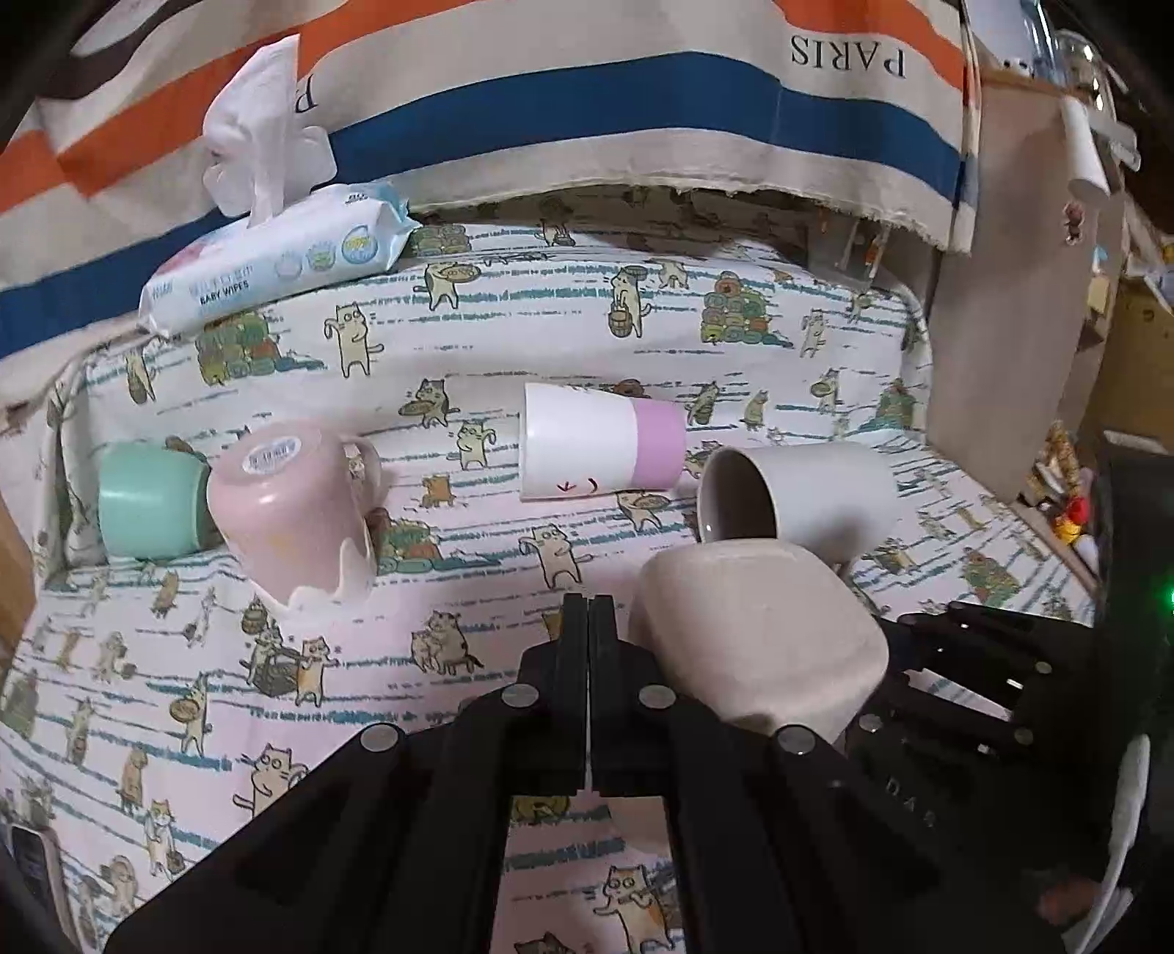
How long is the white-and-pink cup near (599, 448) physically? Use a full sentence.

Lengthwise, the white-and-pink cup near (599, 448) comes in at around 10.7 centimetres.

Estimate depth: the white-and-pink cup near (599, 448). Use a full sentence.

The camera is separated from the white-and-pink cup near (599, 448) by 27.6 centimetres.

Which is farther out, the pink cup near (293, 514) or the beige square cup near (756, 646)? Use a full sentence.

In this photo, of the pink cup near (293, 514) and the beige square cup near (756, 646), the more distant one is the pink cup.

What's the spatial distance between the pink cup near (293, 514) and the white-and-pink cup near (599, 448)? Use a full sentence.

The distance of the pink cup near (293, 514) from the white-and-pink cup near (599, 448) is about 17.8 centimetres.

What's the depth of the white mug near (807, 492) in this frame? Use a full sentence.

The distance from the camera to the white mug near (807, 492) is 20.9 centimetres.

